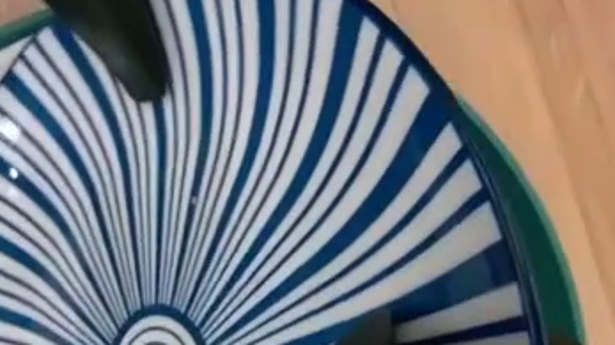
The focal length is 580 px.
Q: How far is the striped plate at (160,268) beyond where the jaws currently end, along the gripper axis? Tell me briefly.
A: 3 centimeters.
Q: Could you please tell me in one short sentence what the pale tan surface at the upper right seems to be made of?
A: It seems to be made of wood.
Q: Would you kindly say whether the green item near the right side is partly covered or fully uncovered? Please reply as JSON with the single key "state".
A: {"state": "partly covered"}
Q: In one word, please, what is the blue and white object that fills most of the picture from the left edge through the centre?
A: Dish
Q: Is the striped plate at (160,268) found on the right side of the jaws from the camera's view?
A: No.
